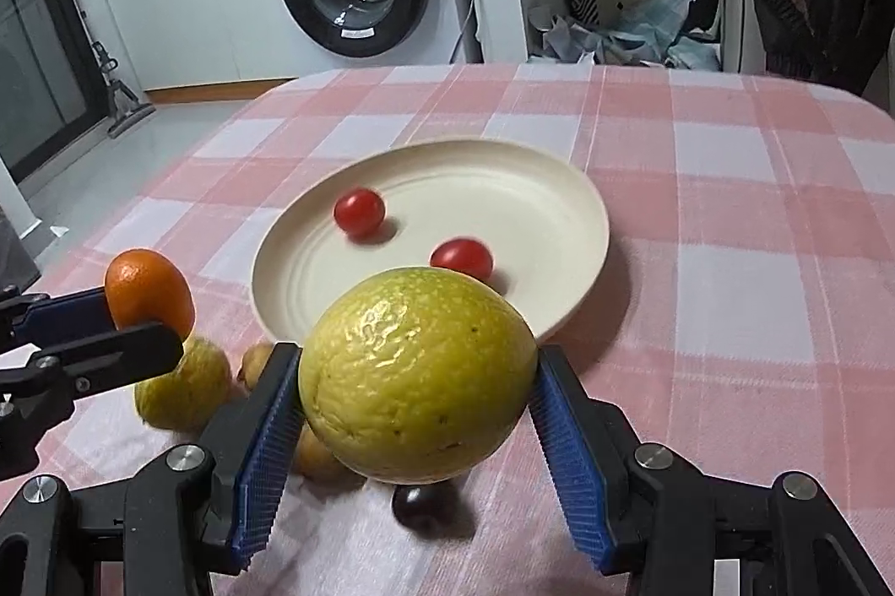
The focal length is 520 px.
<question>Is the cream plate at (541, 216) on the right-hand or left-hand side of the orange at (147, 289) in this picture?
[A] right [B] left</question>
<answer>A</answer>
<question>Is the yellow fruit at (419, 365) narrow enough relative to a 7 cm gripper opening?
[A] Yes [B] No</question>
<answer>A</answer>
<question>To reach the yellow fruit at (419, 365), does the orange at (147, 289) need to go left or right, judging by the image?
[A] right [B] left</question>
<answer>A</answer>
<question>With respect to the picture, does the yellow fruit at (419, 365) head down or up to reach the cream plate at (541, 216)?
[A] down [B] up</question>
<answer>B</answer>
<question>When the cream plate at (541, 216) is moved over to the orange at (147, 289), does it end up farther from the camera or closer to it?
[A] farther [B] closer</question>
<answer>B</answer>
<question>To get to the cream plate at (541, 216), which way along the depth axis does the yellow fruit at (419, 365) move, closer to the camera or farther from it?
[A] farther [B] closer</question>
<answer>A</answer>
